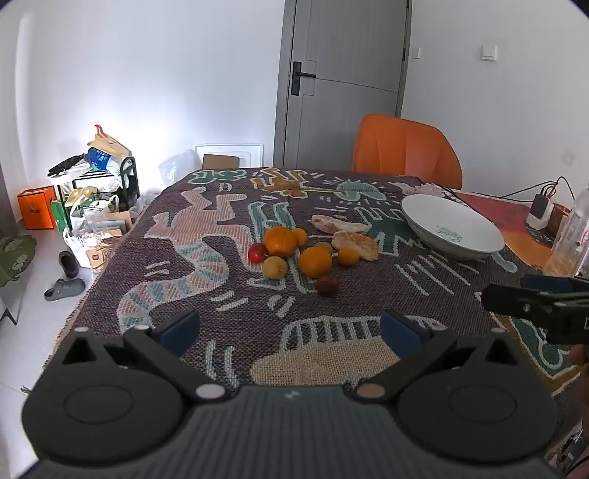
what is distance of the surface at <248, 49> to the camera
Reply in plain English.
The picture puts the surface at <248, 49> at a depth of 1.39m.
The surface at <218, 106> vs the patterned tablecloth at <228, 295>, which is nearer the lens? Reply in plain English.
Of the patterned tablecloth at <228, 295> and the surface at <218, 106>, the one nearer the lens is the patterned tablecloth at <228, 295>.
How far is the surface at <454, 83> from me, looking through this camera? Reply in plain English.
Seen from the camera, the surface at <454, 83> lies at a depth of 1.09m.
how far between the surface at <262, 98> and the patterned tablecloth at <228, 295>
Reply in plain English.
distance from the surface at <262, 98> to the patterned tablecloth at <228, 295> is roughly 1.65m
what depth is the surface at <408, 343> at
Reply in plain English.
From where the picture was taken, the surface at <408, 343> is about 0.10m away.
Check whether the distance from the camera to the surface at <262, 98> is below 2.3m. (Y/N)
Y
